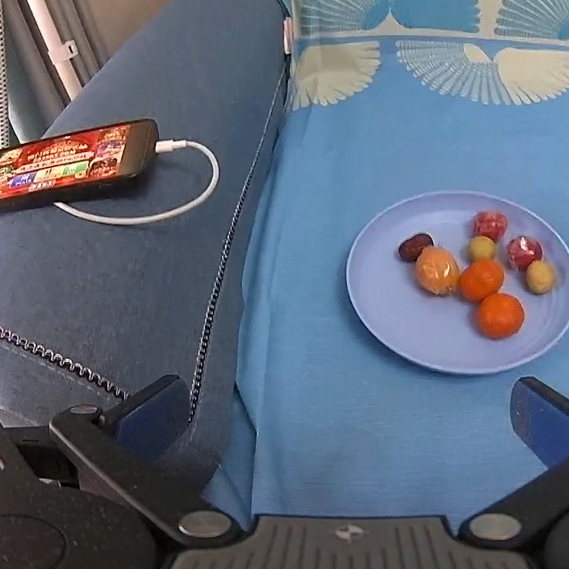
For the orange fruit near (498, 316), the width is 3.9 cm.
